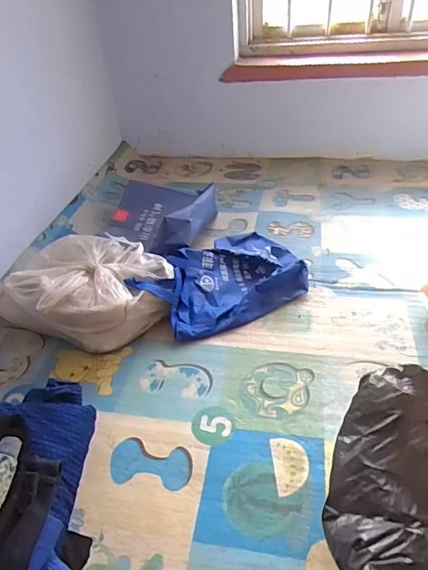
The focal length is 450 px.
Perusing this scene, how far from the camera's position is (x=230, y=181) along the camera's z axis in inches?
65.96

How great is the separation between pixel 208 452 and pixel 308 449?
0.578ft

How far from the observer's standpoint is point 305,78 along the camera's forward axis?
5.606 ft

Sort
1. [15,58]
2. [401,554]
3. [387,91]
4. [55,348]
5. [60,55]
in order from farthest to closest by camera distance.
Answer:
[387,91] → [60,55] → [15,58] → [55,348] → [401,554]

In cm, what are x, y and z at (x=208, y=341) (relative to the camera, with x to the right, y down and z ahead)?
(-1.1, 12.9, 102.2)

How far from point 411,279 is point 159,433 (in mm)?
745

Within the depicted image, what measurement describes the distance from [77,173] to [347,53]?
1072 millimetres

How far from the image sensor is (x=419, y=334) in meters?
1.004

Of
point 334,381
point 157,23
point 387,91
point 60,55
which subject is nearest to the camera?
point 334,381

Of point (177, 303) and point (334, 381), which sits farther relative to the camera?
point (177, 303)

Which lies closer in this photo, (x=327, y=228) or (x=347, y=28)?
(x=327, y=228)

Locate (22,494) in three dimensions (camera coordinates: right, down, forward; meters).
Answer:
(-0.260, 0.286, 0.617)

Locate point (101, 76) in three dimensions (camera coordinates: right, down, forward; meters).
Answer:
(-0.408, -0.761, 1.650)

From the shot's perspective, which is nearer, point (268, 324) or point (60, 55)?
point (268, 324)

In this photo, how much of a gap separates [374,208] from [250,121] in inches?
25.32

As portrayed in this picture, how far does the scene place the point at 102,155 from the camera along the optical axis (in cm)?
173.9

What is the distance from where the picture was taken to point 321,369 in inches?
37.09

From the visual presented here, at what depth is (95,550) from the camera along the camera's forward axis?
686 millimetres

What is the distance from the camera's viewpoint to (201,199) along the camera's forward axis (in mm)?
1339

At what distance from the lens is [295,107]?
178.5 cm

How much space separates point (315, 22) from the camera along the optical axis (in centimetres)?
159.5

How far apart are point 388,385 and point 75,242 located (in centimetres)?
74.2

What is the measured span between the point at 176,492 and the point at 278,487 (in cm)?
17.0
